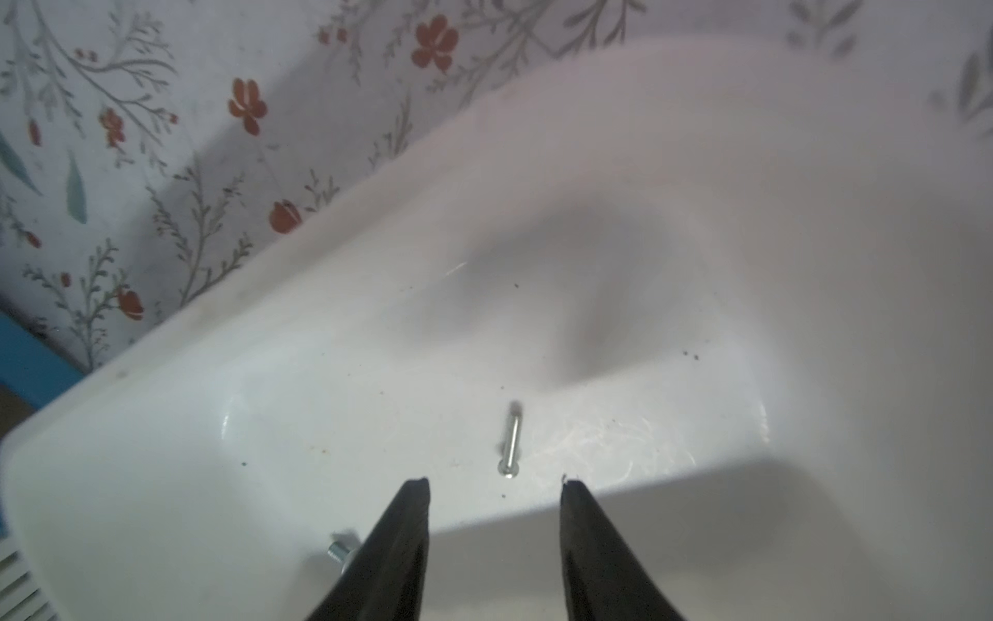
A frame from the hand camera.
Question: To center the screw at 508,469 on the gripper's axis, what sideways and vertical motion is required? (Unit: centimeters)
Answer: Right by 0.5 centimeters, down by 2.2 centimeters

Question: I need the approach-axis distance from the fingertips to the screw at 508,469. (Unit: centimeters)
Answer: Approximately 2.8 centimeters

